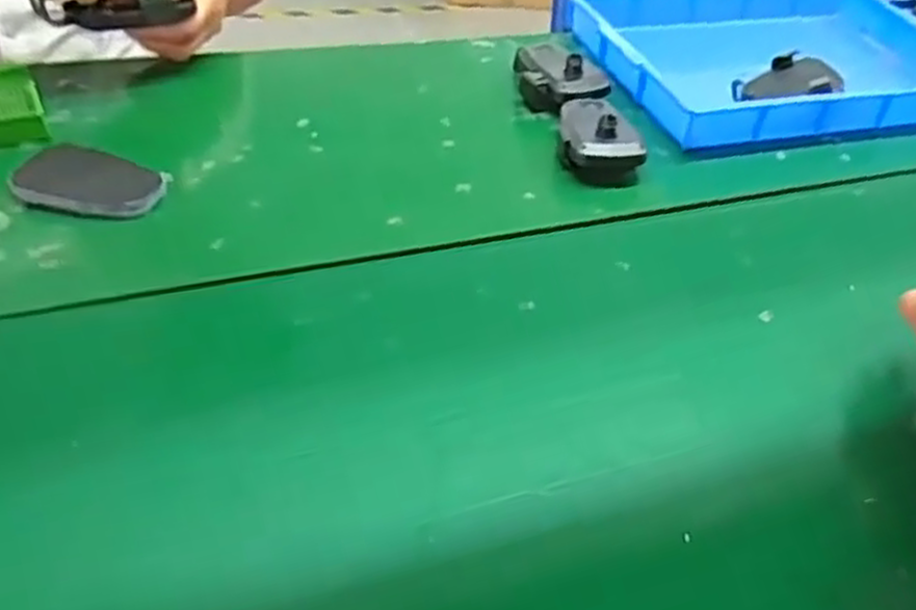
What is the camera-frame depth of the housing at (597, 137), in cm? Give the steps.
Edges: (558, 146), (646, 146)
Physical span across the view ≈ 8.0 cm
Span in pixels = 646 - 558 = 88 px
Focal length ≈ 800 px
Depth = focal length · physical span / span in pixels = 800 · 8.0 / 88 = 72.7 cm
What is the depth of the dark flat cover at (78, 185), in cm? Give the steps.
Edges: (16, 168), (163, 196)
Physical span across the view ≈ 11.3 cm
Span in pixels = √((163 - 16)² + (196 - 168)²) = 150 px
Depth = focal length · physical span / span in pixels = 800 · 11.3 / 150 = 60.3 cm
